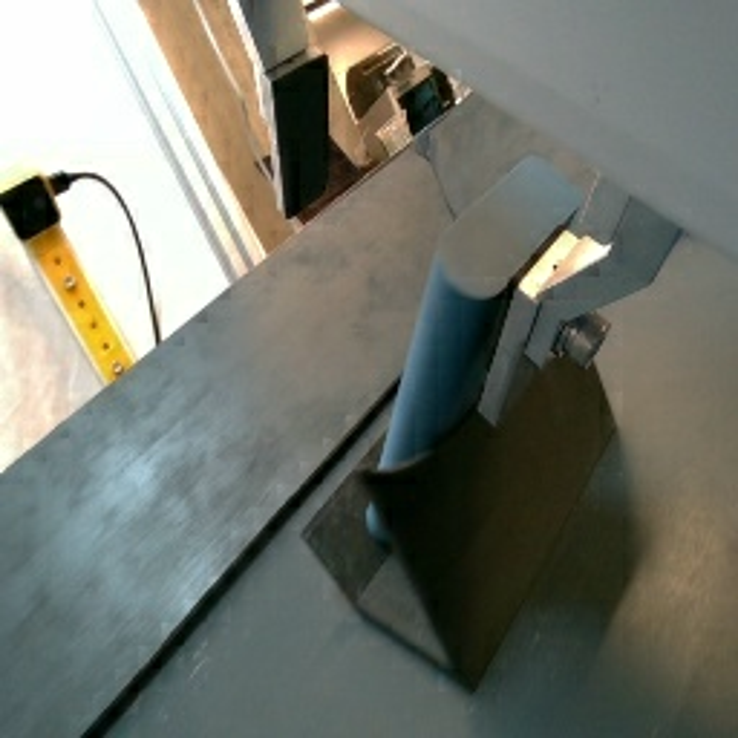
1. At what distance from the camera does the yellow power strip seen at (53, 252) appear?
46.1 cm
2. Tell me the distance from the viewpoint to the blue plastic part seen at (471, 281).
11.0 cm
